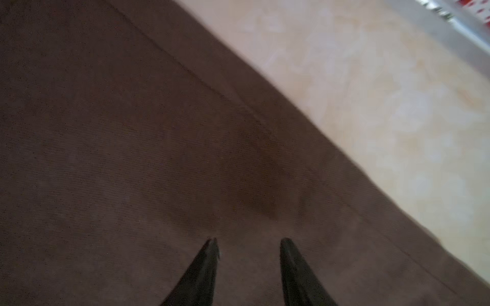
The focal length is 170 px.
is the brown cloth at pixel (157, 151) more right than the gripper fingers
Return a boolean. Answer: False
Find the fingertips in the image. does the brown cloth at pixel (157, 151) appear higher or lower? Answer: Higher
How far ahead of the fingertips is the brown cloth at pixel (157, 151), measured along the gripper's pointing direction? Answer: 3.3 centimetres
